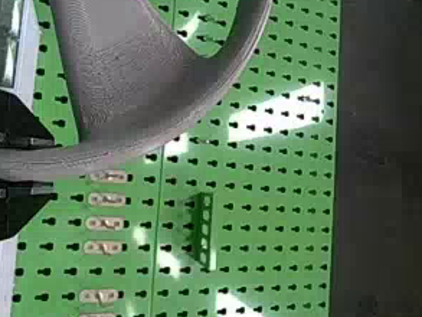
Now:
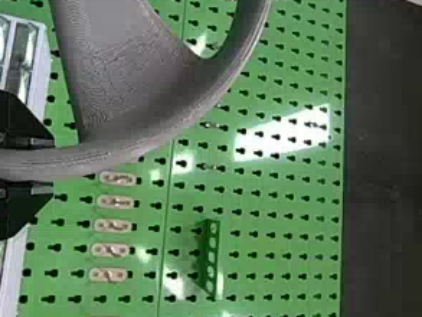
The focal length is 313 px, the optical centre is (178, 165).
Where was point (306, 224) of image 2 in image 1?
[298, 197]
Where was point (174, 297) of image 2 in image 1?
[169, 269]
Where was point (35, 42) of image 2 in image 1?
[21, 9]
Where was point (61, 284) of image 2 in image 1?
[56, 257]
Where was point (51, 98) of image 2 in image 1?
[40, 71]
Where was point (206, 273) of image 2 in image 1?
[200, 245]
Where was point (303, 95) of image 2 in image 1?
[296, 69]
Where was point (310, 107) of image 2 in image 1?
[303, 81]
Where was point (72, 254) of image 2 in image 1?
[67, 227]
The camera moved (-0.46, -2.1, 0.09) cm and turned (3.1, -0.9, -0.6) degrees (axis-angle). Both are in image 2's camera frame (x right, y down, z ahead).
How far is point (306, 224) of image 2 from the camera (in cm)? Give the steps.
In image 1: (298, 197)
Lens distortion: small
Without the rotation = (298, 197) rotated by (-3.1, 0.9, 0.6) degrees = (304, 216)
Parallax in y = 216 - 224 = -8 px, too small to triangulate
Depth by eye ≈ 80.5 cm
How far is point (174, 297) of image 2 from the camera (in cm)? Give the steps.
In image 1: (169, 269)
Lens distortion: small
Without the rotation = (169, 269) rotated by (-3.1, 0.9, 0.6) degrees = (173, 288)
Parallax in y = 288 - 297 = -9 px, too small to triangulate
Depth by eye ≈ 70.1 cm
